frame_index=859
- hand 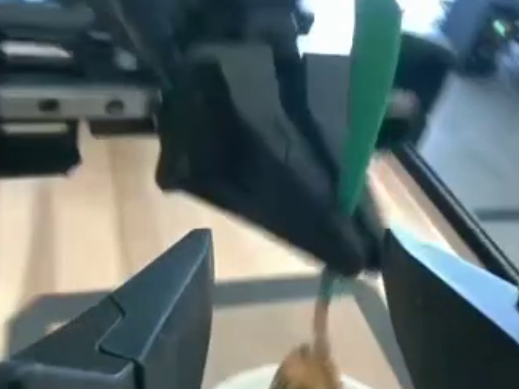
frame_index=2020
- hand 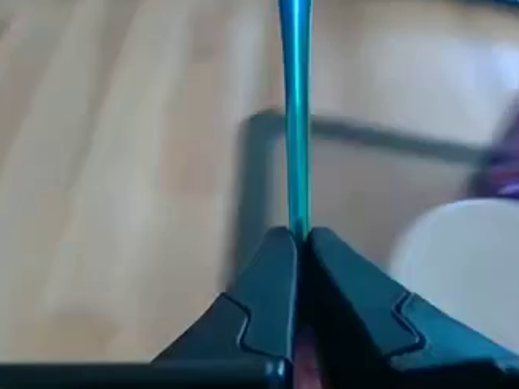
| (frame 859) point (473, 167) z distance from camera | 2386mm |
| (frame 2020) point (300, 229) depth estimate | 102mm |
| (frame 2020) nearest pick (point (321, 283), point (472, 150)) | point (321, 283) |
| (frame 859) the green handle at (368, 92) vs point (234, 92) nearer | the green handle at (368, 92) |
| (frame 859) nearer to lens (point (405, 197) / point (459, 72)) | point (405, 197) |
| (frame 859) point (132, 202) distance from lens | 473mm |
